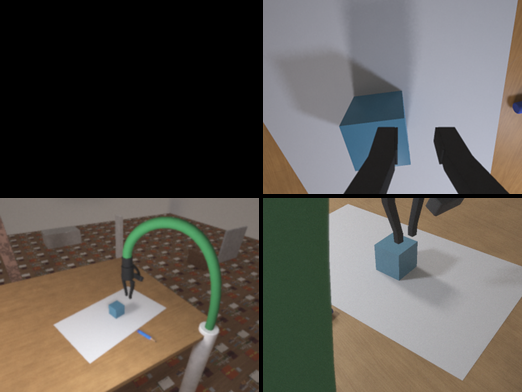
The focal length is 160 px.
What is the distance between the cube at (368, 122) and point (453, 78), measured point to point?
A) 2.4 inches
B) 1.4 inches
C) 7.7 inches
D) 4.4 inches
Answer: D
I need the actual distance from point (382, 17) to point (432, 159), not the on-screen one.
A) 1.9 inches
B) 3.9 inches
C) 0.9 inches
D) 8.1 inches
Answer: D
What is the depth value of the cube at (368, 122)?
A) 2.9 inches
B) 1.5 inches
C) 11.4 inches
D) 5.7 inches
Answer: D
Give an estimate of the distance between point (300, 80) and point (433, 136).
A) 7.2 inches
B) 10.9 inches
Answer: A
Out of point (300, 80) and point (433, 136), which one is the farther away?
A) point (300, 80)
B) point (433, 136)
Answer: B
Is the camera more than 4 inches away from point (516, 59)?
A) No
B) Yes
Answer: B
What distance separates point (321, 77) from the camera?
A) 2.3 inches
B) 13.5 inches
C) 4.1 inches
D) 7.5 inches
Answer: D
